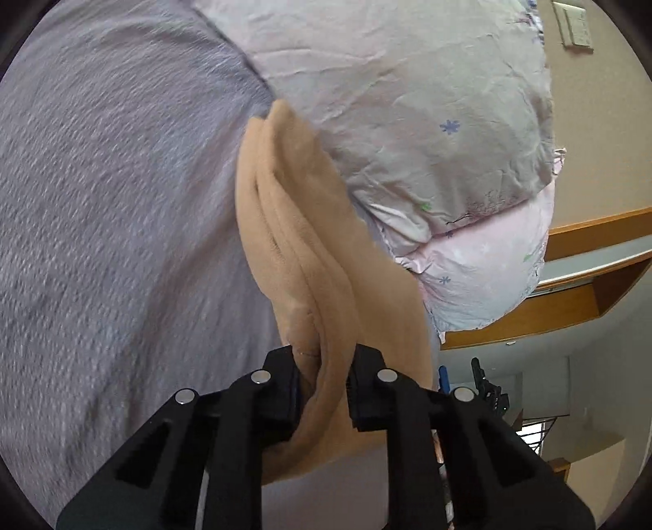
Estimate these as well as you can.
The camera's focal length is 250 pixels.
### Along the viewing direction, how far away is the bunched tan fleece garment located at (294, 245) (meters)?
0.110 meters

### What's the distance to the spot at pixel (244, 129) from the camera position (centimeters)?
15.2 centimeters

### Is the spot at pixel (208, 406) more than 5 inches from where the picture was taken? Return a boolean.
False

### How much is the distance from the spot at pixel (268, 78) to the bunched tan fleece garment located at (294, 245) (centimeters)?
15.6 centimeters

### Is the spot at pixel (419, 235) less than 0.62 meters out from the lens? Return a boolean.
True

